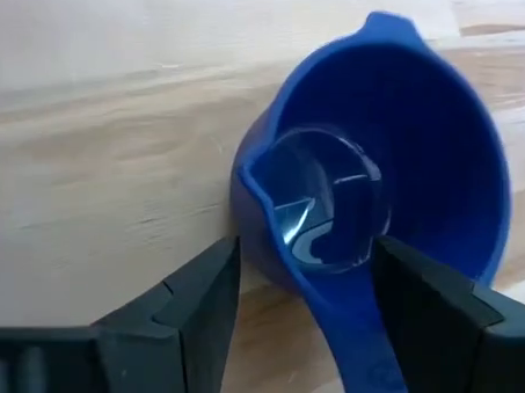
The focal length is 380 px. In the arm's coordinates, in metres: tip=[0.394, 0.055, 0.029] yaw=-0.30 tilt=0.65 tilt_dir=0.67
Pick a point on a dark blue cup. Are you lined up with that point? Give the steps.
Dark blue cup: at (370, 160)
Spot straight below the gripper: (272, 253)
Gap right in the picture ≈ 0.041 m
Gap up in the picture ≈ 0.038 m
Picture right, in the arm's axes = (cos(yaw), sin(yaw)) = (cos(-0.30), sin(-0.30)) = (0.955, -0.296)
Picture up, in the arm's axes = (-sin(yaw), cos(yaw)) = (0.296, 0.955)
Move = gap right × picture right + gap up × picture up = 0.041 × (0.955, -0.296) + 0.038 × (0.296, 0.955) = (0.050, 0.024) m
Target = tip + move = (0.394, 0.055) + (0.050, 0.024) = (0.444, 0.079) m
Distance to move = √(0.050² + 0.024²) = 0.055 m
Lined up (within 0.02 m)? 0.055 ≥ 0.02, so no
